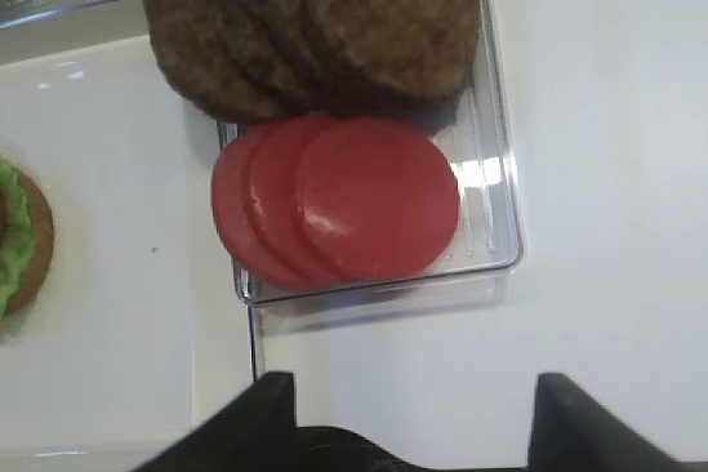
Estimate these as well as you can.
What distance is the red tomato slice @ (x=379, y=200) from the robot's fingertips (inches)? -> 7.2
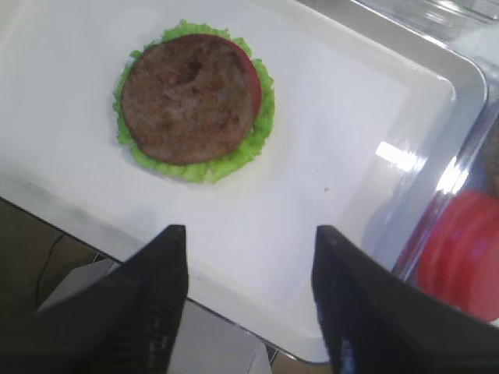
What distance is the red tomato slice @ (x=463, y=202) from the robot's fingertips (inches)? -> 7.4
